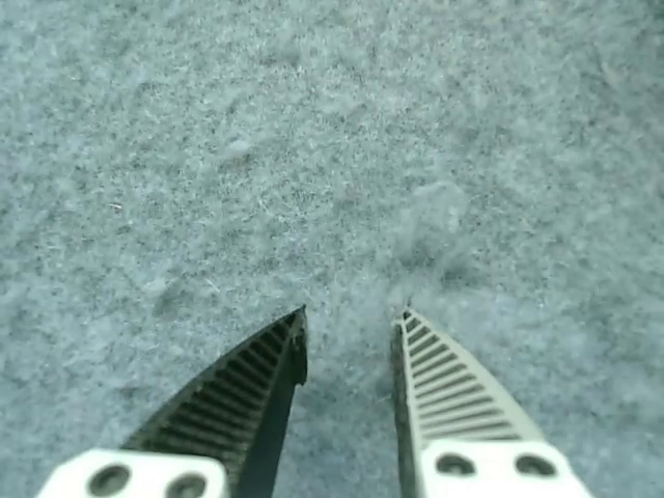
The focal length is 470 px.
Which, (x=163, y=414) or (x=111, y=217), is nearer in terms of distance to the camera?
(x=163, y=414)

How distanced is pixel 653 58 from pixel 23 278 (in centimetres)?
20.0

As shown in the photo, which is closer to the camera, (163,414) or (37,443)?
(163,414)

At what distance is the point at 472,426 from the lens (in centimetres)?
8.5

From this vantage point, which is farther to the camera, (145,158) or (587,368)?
(145,158)

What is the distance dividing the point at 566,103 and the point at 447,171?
0.128ft

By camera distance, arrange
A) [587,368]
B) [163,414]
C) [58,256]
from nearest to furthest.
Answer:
[163,414] → [587,368] → [58,256]

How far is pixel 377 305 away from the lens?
13.5cm

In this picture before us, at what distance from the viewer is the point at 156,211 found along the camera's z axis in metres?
0.14

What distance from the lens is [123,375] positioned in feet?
0.46

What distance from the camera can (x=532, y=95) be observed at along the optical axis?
0.447 ft

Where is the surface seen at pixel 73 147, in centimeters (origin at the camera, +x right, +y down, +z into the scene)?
(-8.3, -3.3, 15.1)

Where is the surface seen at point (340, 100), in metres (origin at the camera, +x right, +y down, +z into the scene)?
(0.003, -0.046, 0.143)

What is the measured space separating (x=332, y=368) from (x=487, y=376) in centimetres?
4.9

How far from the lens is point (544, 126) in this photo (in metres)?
0.14

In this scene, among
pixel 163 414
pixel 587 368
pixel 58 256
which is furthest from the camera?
pixel 58 256

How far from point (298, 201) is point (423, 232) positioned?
3.8 cm

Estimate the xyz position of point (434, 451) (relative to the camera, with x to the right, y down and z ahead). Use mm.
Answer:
(17, 33, 76)

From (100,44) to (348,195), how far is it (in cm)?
9.6

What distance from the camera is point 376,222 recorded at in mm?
138

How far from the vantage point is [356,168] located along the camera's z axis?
0.460 feet

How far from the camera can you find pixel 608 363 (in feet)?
0.42

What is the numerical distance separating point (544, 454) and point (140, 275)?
0.12 meters
